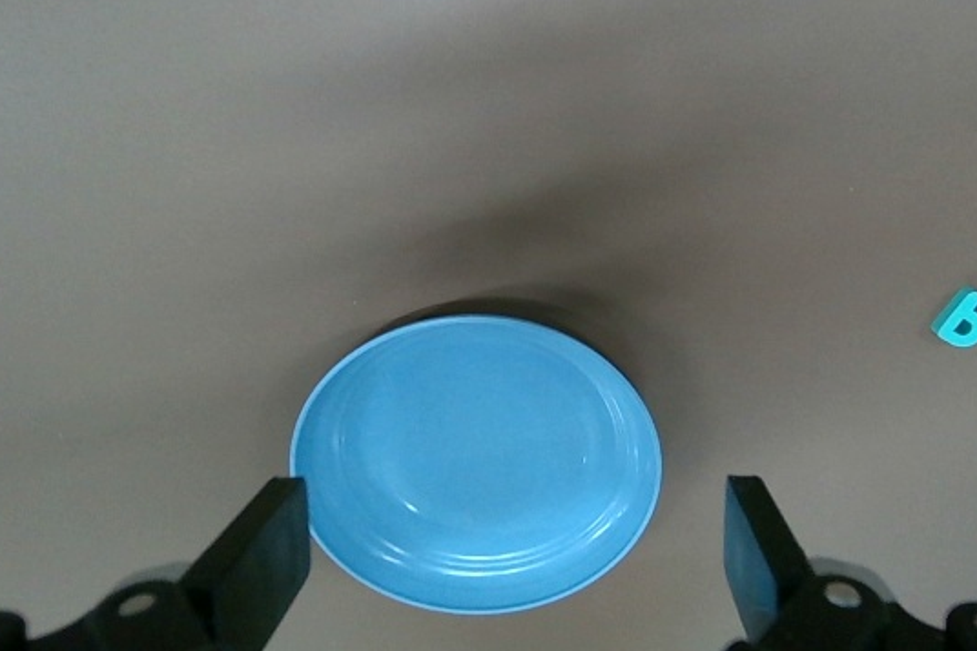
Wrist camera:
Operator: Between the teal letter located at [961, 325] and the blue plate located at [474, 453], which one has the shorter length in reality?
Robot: the teal letter
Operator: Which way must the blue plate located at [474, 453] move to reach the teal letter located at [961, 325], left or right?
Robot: right
